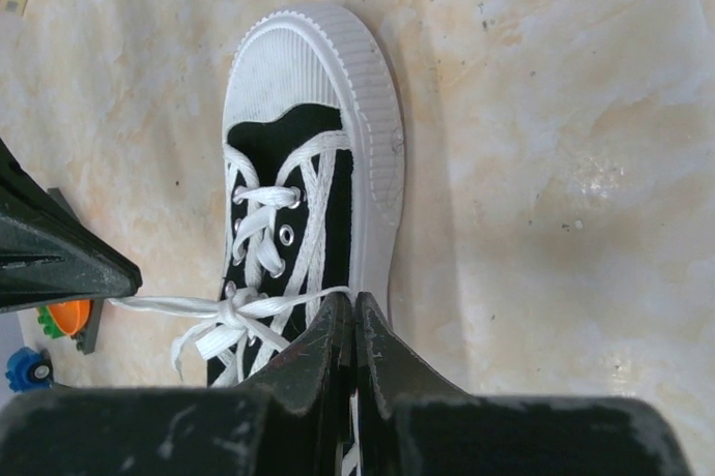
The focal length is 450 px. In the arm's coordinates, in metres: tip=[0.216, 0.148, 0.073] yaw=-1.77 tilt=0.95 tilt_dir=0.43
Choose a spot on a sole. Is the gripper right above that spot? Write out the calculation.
Sole: pixel (326, 24)
Going straight down, the gripper lands at: (446, 269)
Offset right in the picture ≈ -0.034 m
Offset up in the picture ≈ 0.099 m
Picture right, in the arm's axes = (cos(yaw), sin(yaw)) = (cos(-1.77), sin(-1.77)) = (-0.198, -0.980)
Picture up, in the arm's axes = (-sin(yaw), cos(yaw)) = (0.980, -0.198)
Move = offset right × picture right + offset up × picture up = -0.034 × (-0.198, -0.980) + 0.099 × (0.980, -0.198) = (0.104, 0.014) m
New position = tip + move = (0.216, 0.148) + (0.104, 0.014) = (0.320, 0.162) m
Length of the move = √(0.104² + 0.014²) = 0.105 m
Lined up (within 0.02 m)? 0.105 ≥ 0.02, so no
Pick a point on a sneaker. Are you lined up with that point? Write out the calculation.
Sneaker: pixel (311, 127)
Going straight down, the gripper lands at: (446, 269)
Offset right in the picture ≈ -0.034 m
Offset up in the picture ≈ 0.059 m
Picture right, in the arm's axes = (cos(yaw), sin(yaw)) = (cos(-1.77), sin(-1.77)) = (-0.198, -0.980)
Picture up, in the arm's axes = (-sin(yaw), cos(yaw)) = (0.980, -0.198)
Move = offset right × picture right + offset up × picture up = -0.034 × (-0.198, -0.980) + 0.059 × (0.980, -0.198) = (0.065, 0.022) m
New position = tip + move = (0.216, 0.148) + (0.065, 0.022) = (0.281, 0.170) m
Length of the move = √(0.065² + 0.022²) = 0.069 m
Lined up (within 0.02 m)? 0.069 ≥ 0.02, so no
